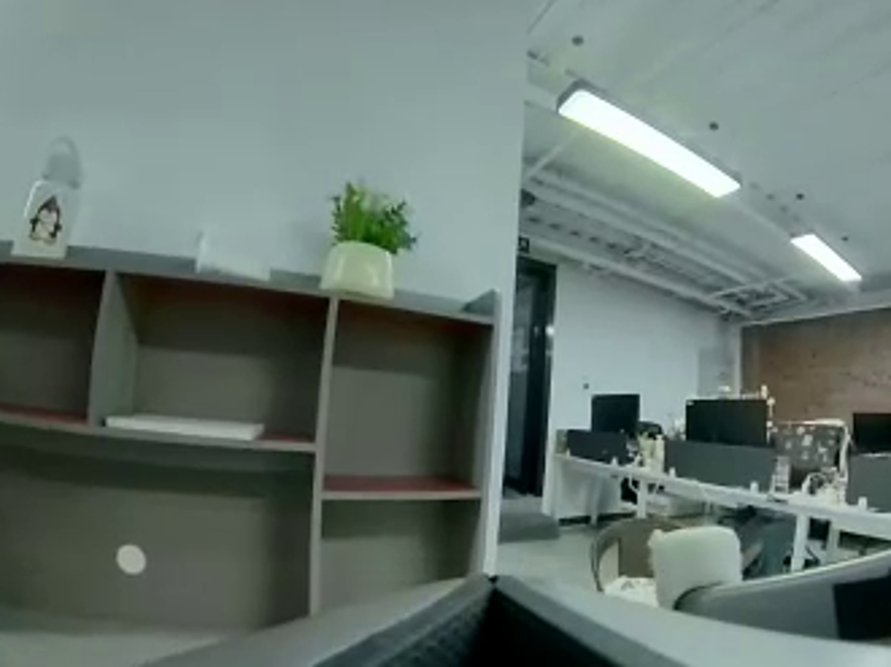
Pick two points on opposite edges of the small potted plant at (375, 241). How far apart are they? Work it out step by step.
Physical size ≈ 11.4 cm
Endpoints: (333, 234), (410, 247)
Size in the image = √((410 − 333)² + (247 − 234)²) = 78 px
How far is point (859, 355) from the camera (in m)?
3.291
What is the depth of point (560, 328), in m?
3.738
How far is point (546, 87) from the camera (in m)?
1.840
